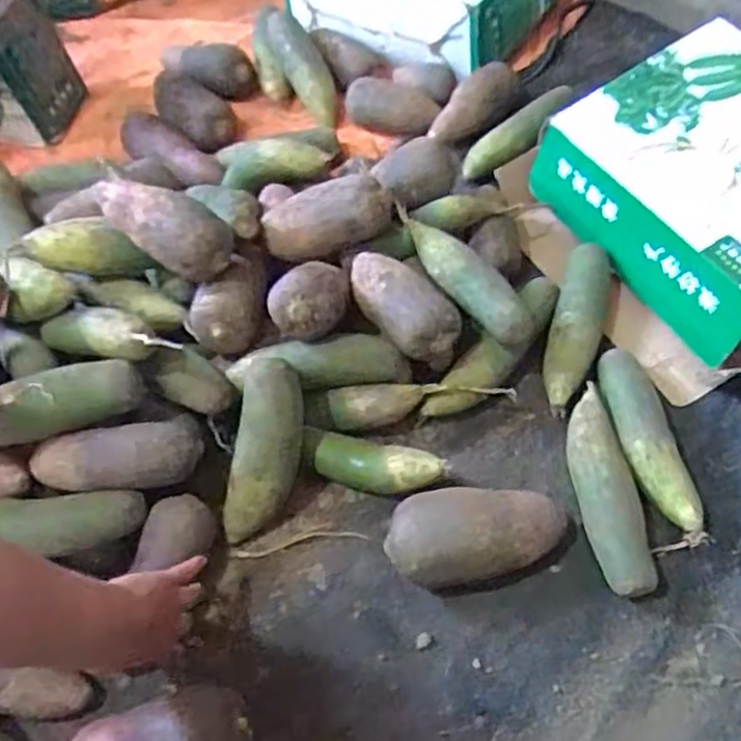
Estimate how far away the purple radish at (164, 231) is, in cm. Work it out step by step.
Edges: (101, 181), (224, 271)
Real size ≈ 15.4 cm
Size in pixels = √((224 - 101)² + (271 - 181)²) = 152 px
Focal length ≈ 740 px
Depth = focal length · real size / size in pixels = 740 · 15.4 / 152 = 75.0 cm
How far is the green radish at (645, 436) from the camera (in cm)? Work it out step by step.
Edges: (612, 349), (690, 547)
Real size ≈ 21.6 cm
Size in pixels = √((690 - 612)² + (547 - 349)²) = 213 px
Depth = focal length · real size / size in pixels = 740 · 21.6 / 213 = 75.0 cm
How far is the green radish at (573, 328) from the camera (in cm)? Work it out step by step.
Edges: (597, 246), (557, 414)
Real size ≈ 19.2 cm
Size in pixels = √((597 - 557)² + (414 - 246)²) = 173 px
Depth = focal length · real size / size in pixels = 740 · 19.2 / 173 = 82.1 cm
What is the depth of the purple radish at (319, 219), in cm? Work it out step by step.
Edges: (265, 246), (388, 193)
Real size ≈ 14.9 cm
Size in pixels = √((388 - 265)² + (246 - 193)²) = 134 px
Depth = focal length · real size / size in pixels = 740 · 14.9 / 134 = 82.3 cm
